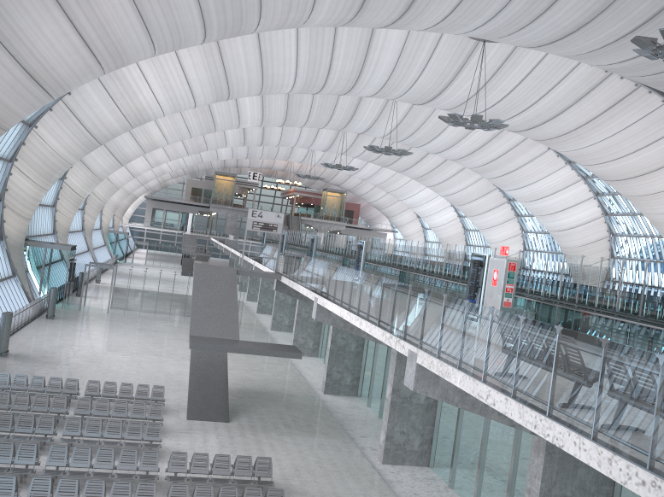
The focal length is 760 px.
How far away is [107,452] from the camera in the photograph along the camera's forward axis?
1914 cm

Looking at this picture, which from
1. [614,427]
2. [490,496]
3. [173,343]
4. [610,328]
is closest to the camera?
[614,427]

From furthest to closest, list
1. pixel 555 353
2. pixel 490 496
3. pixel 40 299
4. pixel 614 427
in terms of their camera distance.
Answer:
pixel 40 299 > pixel 490 496 > pixel 555 353 > pixel 614 427

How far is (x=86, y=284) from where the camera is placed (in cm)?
5274

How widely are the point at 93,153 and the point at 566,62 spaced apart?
36883 mm

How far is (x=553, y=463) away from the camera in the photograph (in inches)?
552

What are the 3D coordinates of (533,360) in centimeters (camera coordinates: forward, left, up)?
(912, -246, -137)

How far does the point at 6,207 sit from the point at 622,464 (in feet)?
140

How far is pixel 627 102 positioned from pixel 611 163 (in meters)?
6.88

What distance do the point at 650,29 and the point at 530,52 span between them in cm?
1343

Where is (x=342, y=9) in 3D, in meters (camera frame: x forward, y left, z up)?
(30.13, -0.42, 9.50)

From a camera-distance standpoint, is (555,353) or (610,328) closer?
(555,353)

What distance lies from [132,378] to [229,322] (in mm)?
6885

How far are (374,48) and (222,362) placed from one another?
878 inches

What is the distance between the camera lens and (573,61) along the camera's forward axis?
44148 mm

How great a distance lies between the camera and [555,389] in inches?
335

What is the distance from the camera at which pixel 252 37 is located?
41978 mm

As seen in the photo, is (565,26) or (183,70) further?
(183,70)

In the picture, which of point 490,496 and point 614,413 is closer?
point 614,413

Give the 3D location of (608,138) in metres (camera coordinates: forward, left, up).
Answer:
(49.88, -18.52, 7.37)

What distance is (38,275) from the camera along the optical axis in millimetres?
49725

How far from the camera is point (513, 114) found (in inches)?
1975

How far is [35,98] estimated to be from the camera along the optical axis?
28.2m
